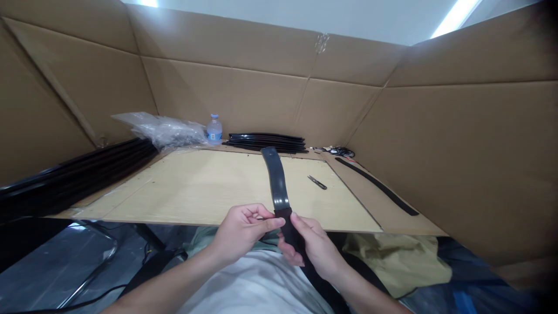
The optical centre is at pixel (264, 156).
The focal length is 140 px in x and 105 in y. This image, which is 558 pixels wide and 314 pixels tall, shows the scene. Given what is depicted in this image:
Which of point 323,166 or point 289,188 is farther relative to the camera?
point 323,166

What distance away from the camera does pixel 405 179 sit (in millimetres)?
531

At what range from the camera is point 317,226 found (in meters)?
0.224

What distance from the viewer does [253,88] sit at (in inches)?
24.86

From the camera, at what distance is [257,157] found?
0.629m

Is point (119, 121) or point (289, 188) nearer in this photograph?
point (289, 188)

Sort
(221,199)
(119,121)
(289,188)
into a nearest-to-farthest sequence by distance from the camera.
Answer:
(221,199) < (289,188) < (119,121)

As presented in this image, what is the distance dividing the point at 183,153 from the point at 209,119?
26.2 cm

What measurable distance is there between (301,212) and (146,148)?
622 mm

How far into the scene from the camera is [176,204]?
35.4 centimetres

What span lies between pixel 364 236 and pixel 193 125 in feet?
3.814

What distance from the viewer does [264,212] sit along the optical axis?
0.741ft

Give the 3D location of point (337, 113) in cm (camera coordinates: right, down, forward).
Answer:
(37.8, -29.8, 71.5)

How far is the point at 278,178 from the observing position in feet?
0.741

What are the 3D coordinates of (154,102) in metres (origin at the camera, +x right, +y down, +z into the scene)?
(-0.554, -0.363, 0.696)

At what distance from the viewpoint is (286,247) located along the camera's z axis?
206mm

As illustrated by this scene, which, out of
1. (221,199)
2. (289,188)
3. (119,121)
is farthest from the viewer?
(119,121)

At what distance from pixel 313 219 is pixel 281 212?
63 mm

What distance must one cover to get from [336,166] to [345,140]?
0.282 meters

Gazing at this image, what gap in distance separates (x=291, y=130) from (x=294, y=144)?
4.47 inches

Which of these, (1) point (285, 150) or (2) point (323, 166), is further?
(1) point (285, 150)

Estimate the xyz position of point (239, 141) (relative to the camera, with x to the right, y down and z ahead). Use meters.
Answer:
(-0.129, -0.105, 0.720)

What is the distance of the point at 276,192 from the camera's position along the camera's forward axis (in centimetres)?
22.3
